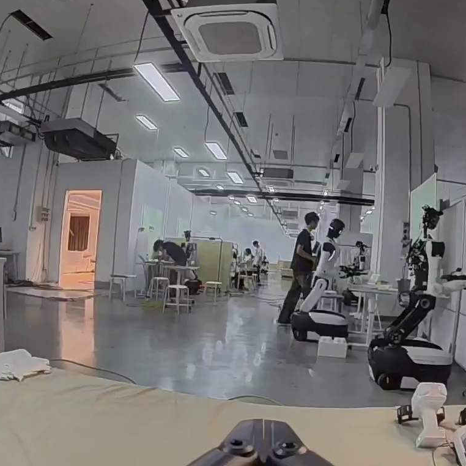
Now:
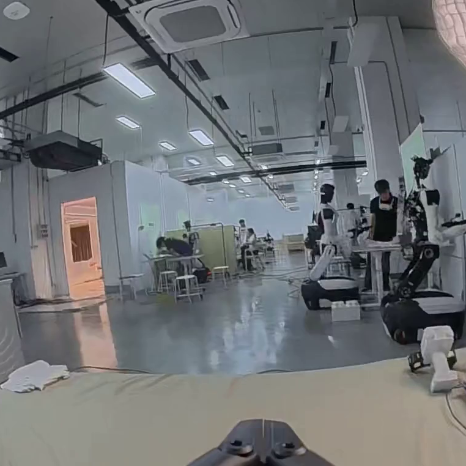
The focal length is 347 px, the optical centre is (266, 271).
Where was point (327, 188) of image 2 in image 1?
[335, 222]
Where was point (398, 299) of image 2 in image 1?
[387, 345]
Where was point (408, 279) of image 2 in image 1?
[401, 326]
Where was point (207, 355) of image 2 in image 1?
[184, 368]
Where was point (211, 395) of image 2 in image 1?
[195, 417]
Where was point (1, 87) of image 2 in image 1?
[29, 63]
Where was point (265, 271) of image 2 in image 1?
[256, 293]
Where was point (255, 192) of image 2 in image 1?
[259, 213]
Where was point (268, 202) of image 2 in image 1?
[269, 225]
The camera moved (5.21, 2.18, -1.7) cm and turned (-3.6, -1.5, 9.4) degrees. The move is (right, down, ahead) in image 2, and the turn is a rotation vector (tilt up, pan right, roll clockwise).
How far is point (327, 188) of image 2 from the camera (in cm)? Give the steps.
Same point in image 1: (335, 222)
Lens distortion: small
Corrected for the turn = (335, 222) rotated by (3.6, 1.5, -9.4) degrees = (334, 188)
Disparity in x = 334 - 327 = 7 px, too small to triangulate
Depth by eye ≈ 426.2 cm
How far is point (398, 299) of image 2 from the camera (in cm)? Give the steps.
Same point in image 1: (387, 345)
Lens distortion: too large to triangulate
Depth by eye ≈ 276.9 cm
